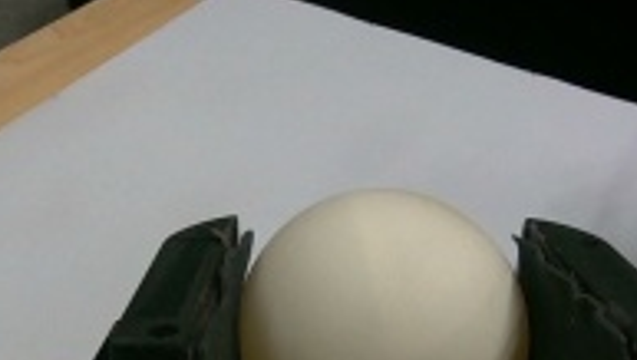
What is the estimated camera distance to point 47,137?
1.395 feet

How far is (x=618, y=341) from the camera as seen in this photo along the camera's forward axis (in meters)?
0.072

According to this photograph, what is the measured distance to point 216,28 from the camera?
1.763 feet

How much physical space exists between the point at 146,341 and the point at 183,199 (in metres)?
0.322

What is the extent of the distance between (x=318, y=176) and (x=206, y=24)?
192 millimetres

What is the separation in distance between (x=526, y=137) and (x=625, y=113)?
80 mm

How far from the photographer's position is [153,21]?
584 millimetres

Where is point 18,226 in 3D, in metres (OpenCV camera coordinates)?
(-0.154, 0.024, 0.365)

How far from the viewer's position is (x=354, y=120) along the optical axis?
1.493ft

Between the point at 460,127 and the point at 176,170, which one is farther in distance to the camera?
the point at 460,127

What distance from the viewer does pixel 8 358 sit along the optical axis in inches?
11.78

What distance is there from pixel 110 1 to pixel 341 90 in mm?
242

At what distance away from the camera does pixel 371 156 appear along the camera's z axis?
16.83 inches

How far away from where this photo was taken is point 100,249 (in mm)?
354

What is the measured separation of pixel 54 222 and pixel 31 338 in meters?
0.076

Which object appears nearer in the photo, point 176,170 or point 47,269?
point 47,269

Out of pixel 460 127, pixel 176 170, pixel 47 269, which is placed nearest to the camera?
pixel 47 269

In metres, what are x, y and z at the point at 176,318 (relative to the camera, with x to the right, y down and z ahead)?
(-0.015, 0.015, 0.076)

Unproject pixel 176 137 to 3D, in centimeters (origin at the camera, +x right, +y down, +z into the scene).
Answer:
(-8.5, -2.5, 43.2)

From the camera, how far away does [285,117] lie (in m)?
0.455

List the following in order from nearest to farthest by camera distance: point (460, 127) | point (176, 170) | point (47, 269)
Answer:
point (47, 269), point (176, 170), point (460, 127)

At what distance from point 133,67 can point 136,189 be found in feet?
0.430
